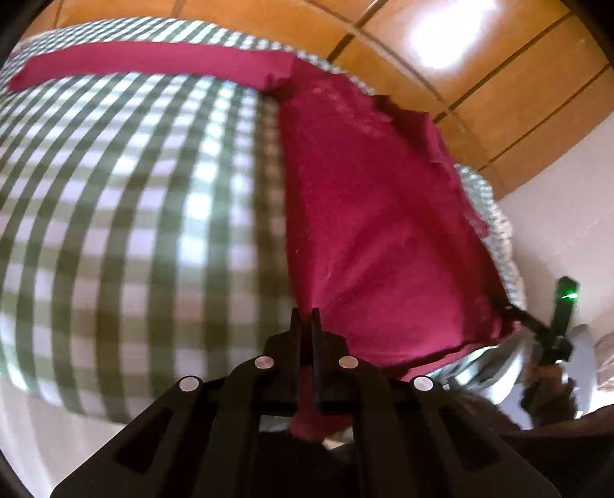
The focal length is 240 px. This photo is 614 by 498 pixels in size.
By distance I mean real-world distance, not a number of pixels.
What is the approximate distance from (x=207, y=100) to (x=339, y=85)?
0.851 ft

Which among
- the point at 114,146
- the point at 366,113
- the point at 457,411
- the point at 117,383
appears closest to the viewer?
the point at 457,411

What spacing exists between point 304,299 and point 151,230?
9.8cm

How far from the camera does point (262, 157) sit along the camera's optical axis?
0.640 feet

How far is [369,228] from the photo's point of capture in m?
0.195

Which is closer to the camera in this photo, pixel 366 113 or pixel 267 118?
pixel 267 118

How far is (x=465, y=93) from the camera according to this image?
0.512 meters

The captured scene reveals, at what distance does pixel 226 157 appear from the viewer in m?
0.173

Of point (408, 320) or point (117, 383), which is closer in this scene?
point (117, 383)

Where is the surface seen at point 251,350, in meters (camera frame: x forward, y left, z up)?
(0.119, 0.030, -0.054)

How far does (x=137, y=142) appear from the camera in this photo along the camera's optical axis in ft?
0.444

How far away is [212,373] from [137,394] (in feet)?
0.136

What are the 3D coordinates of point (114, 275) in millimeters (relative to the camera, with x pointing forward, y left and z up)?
(95, 100, -13)

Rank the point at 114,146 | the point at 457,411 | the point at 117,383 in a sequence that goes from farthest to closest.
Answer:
the point at 114,146 > the point at 117,383 > the point at 457,411

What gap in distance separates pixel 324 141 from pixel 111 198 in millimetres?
204

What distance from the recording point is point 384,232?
20.3cm

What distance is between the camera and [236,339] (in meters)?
0.118

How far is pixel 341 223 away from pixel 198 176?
11.1 centimetres

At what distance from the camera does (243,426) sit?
0.159ft

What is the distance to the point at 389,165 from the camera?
27.6cm

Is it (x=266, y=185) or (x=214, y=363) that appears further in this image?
(x=266, y=185)

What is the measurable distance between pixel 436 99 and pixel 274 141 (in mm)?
650

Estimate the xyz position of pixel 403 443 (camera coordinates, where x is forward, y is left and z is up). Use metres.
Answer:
(0.042, -0.024, -0.048)
